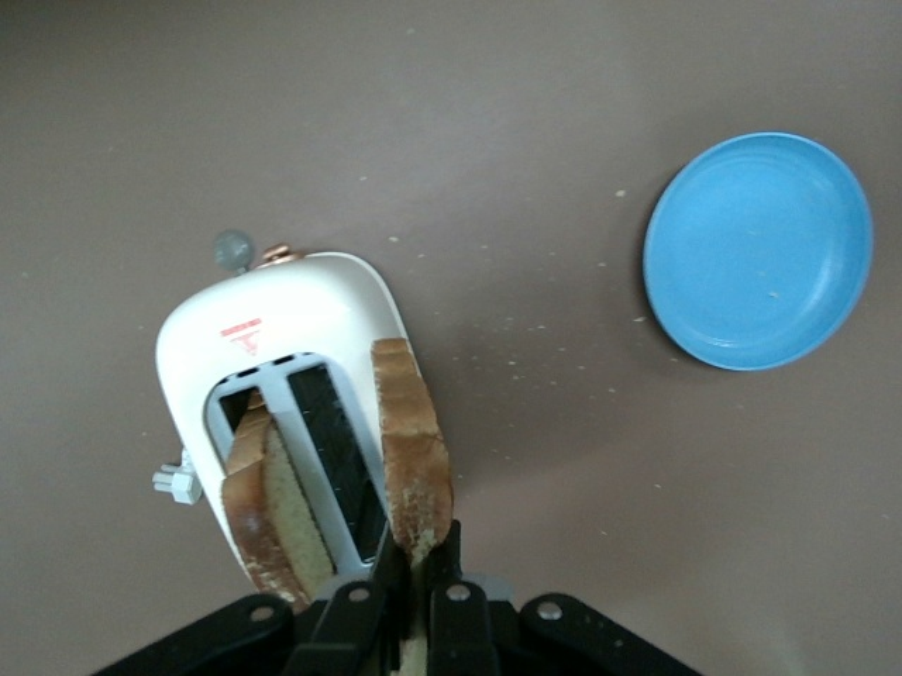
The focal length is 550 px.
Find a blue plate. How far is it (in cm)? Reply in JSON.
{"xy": [758, 238], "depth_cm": 47.2}
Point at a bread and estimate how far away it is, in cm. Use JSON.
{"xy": [283, 552], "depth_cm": 26.0}
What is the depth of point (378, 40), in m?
0.426
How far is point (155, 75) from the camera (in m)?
0.419
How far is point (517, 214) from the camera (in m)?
0.459
